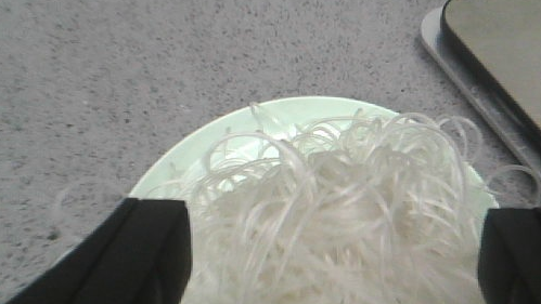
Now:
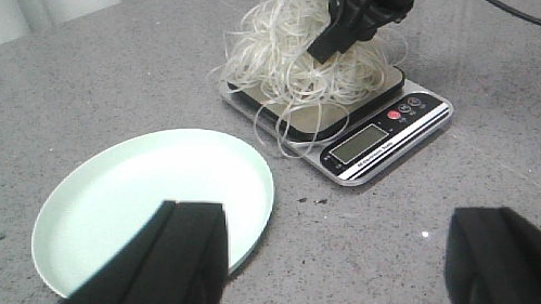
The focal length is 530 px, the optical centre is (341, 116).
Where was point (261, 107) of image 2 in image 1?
[507, 99]
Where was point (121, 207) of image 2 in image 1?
hidden
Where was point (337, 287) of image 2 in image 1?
out of view
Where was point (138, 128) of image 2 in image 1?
[279, 63]
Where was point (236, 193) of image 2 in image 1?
hidden
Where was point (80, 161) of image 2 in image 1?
[187, 109]
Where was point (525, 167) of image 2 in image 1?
out of view
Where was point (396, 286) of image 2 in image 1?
out of view
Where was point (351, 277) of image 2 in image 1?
out of view
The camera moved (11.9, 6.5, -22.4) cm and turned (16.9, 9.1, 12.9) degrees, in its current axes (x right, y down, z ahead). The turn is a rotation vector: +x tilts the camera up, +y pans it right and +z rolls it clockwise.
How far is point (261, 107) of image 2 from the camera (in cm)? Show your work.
In image 1: (507, 99)
Lens distortion: small
Corrected for the turn = (507, 99) rotated by (-16.9, -9.1, -12.9) degrees = (431, 228)
Disparity in x = 431 - 261 = 170 px
Pixels from centre = 431 - 341 = 90 px
Depth = (focal length * move right - pixels from centre * move ahead) / disparity = (530 * 11.9 - 90 * (-22.4)) / 170 = (6307 - (-2016)) / 170 = 8323 / 170 = 49.0 cm
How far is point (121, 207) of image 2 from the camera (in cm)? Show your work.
In image 1: hidden, so can't triangulate
Depth: about 44.3 cm
